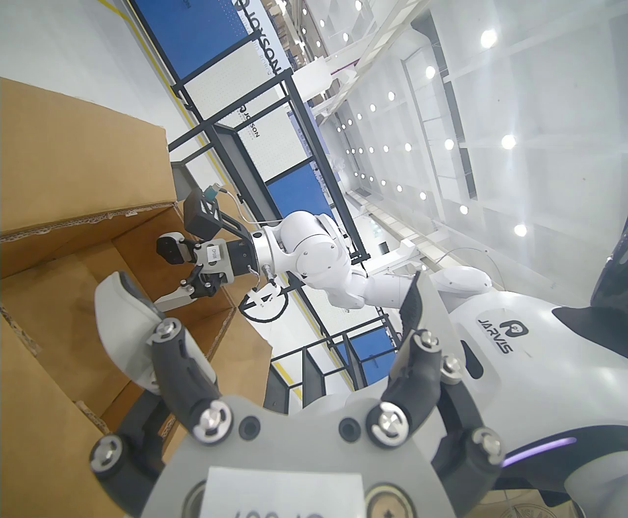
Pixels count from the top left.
> If you stretched a string from point column 294, row 314 straight to point column 292, row 326, how long would it be? Tell me briefly.
Somewhere around 0.27 m.
> From where this photo was taken, how far away is point column 404, row 224? Answer in a sentence.
I'd estimate 6.94 m.
> What's the depth of point column 538, row 234 in this frame? Tell me briefly.
4.20 m from the camera.
